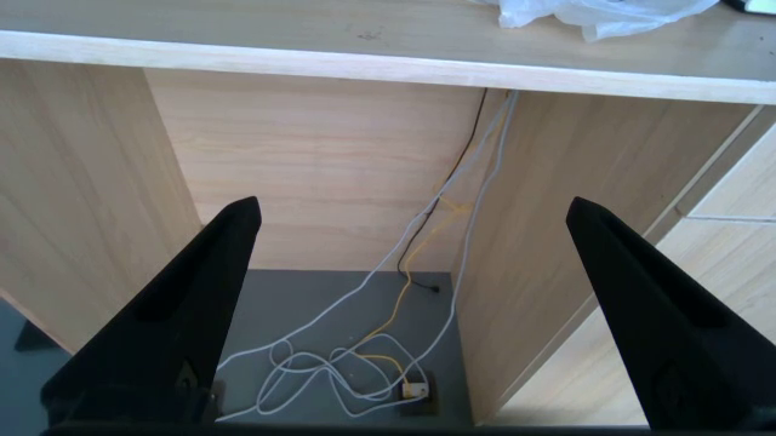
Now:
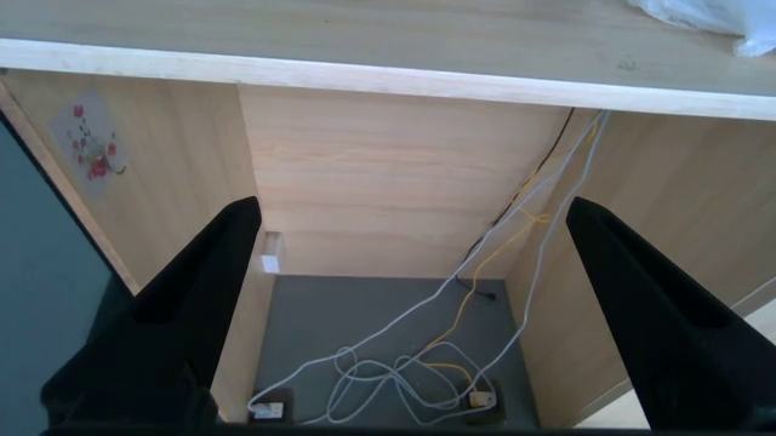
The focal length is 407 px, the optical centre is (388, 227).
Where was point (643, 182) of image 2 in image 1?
[540, 166]
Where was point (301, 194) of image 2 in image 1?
[229, 186]
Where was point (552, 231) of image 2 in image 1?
[474, 221]
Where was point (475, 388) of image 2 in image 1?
[406, 379]
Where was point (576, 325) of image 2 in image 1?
[496, 314]
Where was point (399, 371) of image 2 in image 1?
[333, 363]
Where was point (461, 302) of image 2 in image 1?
[399, 294]
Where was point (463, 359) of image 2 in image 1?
[400, 350]
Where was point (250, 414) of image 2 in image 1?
hidden
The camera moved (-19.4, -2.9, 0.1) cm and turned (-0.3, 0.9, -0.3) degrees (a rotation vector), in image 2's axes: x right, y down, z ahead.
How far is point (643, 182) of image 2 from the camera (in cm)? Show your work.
Match in image 1: (540, 166)
Lens distortion: small
Corrected for the turn = (540, 166) rotated by (0.3, -0.9, 0.3) degrees = (533, 165)
Disparity in x = 533 - 643 = -110 px
Pixels from centre = 533 - 388 = 145 px
Depth = (focal length * move right - pixels from centre * move ahead) / disparity = (407 * (-19.4) - 145 * 0.1) / (-110) = (-7895.8 - 14.5) / (-110) = -7910.3 / (-110) = 71.9 cm
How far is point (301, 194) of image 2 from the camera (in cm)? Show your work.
Match in image 1: (229, 186)
Lens distortion: small
Corrected for the turn = (229, 186) rotated by (0.3, -0.9, 0.3) degrees = (222, 183)
Disparity in x = 222 - 301 = -79 px
Pixels from centre = 222 - 388 = -166 px
Depth = (focal length * move right - pixels from centre * move ahead) / disparity = (407 * (-19.4) - (-166) * 0.1) / (-79) = (-7895.8 - (-16.6)) / (-79) = -7879.2 / (-79) = 99.7 cm
